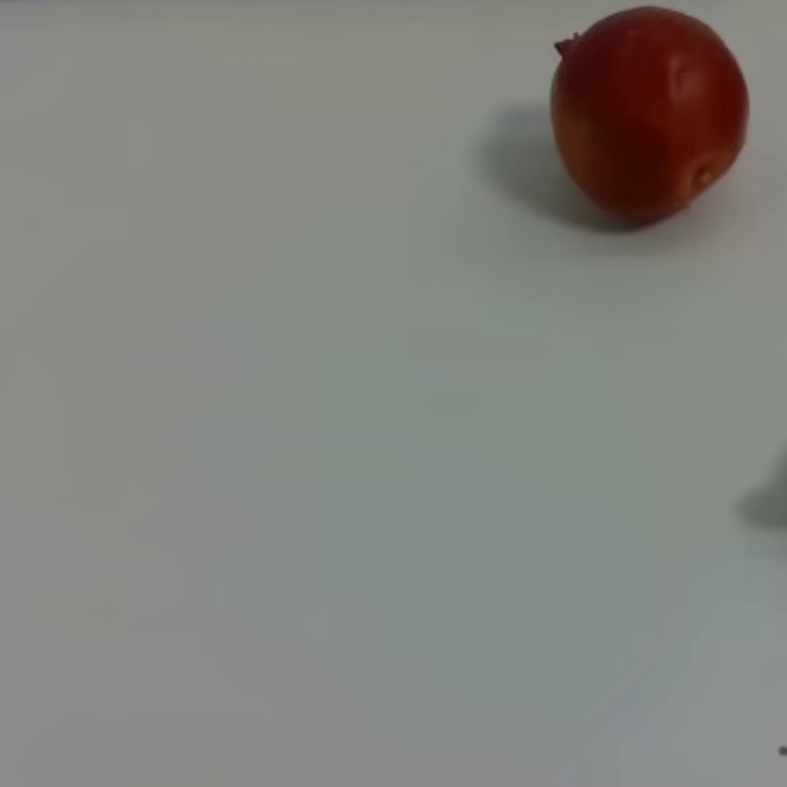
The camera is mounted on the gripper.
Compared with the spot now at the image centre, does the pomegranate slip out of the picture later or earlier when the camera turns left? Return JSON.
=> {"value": "earlier"}
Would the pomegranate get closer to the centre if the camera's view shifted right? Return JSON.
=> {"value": "yes"}
